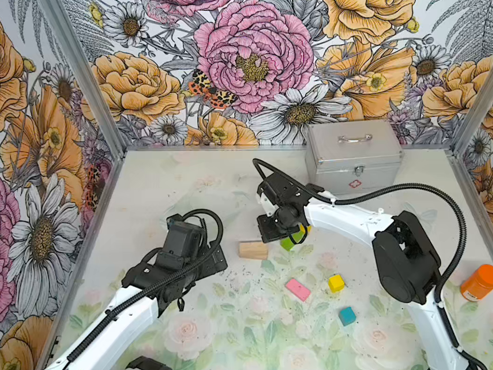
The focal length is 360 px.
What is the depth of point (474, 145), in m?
1.191
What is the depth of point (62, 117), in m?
0.955
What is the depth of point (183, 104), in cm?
113.9
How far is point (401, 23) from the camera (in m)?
0.948
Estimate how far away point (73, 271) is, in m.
1.001
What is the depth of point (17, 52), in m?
0.782
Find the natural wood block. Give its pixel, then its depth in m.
(245, 249), 0.949 m
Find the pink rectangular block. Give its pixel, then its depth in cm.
(302, 292), 90.5 cm
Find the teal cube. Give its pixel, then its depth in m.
(346, 315), 0.876 m
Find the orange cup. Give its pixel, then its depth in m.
(480, 283), 0.831 m
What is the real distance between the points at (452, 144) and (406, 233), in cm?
79.2
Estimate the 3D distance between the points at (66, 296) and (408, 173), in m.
1.052
